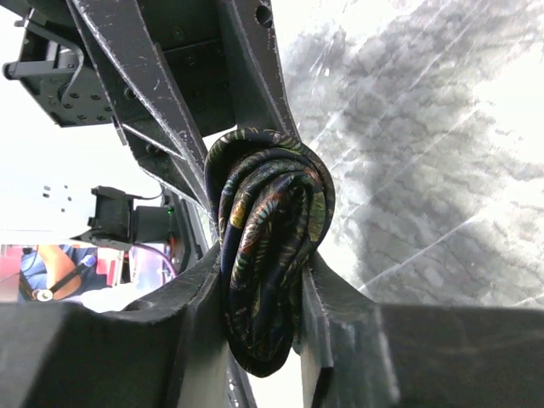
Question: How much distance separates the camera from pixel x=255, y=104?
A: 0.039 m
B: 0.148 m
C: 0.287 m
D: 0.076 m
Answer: B

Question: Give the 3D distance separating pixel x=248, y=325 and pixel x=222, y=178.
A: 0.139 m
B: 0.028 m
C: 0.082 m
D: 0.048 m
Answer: D

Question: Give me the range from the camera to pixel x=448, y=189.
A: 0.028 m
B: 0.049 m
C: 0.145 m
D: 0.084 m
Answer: C

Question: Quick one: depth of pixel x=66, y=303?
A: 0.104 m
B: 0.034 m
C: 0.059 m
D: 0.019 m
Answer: B

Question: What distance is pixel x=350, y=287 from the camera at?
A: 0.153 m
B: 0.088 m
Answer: B

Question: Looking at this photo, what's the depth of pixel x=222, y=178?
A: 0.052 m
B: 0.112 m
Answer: B

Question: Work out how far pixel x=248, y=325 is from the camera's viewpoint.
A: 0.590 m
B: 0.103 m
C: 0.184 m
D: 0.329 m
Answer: B

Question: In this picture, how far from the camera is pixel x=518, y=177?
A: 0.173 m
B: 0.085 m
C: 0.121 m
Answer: C

